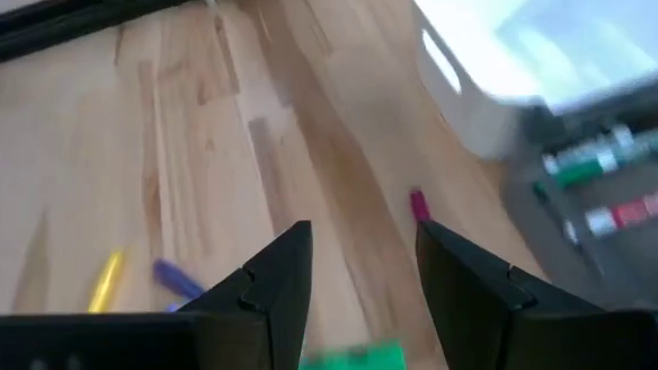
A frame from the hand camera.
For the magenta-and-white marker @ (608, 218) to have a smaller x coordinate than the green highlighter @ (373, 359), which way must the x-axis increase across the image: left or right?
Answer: left
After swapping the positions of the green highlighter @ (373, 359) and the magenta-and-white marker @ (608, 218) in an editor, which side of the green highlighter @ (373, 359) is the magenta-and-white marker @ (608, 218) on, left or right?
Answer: left
